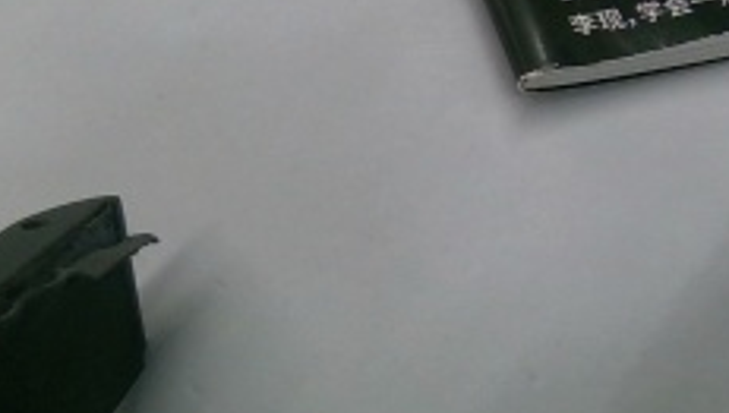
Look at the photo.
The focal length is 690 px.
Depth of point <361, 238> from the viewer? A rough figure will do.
approximately 10 cm

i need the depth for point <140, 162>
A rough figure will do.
approximately 11 cm

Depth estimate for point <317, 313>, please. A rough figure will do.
approximately 10 cm

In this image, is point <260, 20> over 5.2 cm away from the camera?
yes

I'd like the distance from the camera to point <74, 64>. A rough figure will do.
approximately 12 cm

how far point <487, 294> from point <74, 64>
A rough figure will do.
approximately 8 cm

